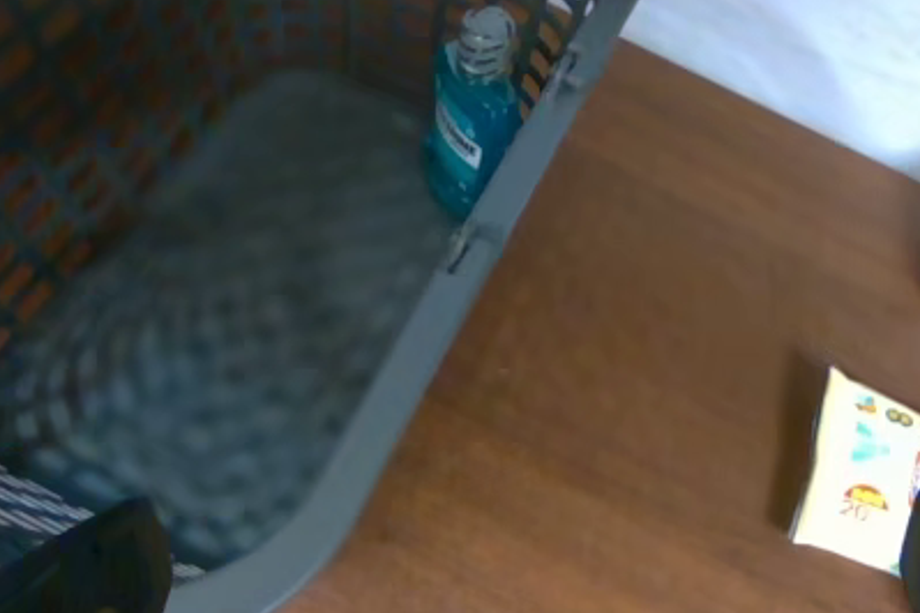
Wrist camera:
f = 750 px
Distance from the claw tips to the small blue Listerine bottle is estimated at 39.8 cm.
